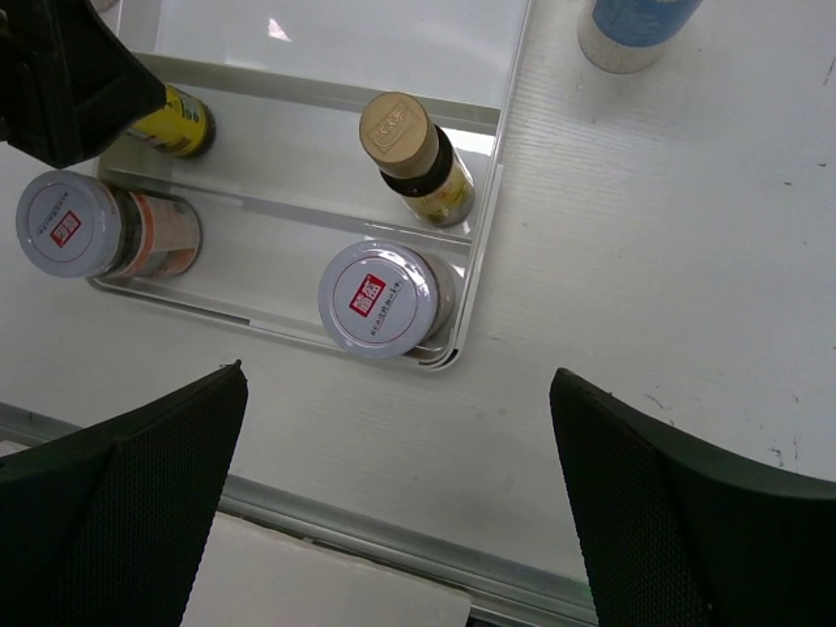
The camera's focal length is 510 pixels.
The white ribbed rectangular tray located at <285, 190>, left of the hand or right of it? left
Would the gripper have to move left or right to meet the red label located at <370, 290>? left
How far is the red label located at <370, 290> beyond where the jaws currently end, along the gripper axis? about 94 millimetres
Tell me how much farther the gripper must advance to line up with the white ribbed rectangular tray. about 219 millimetres
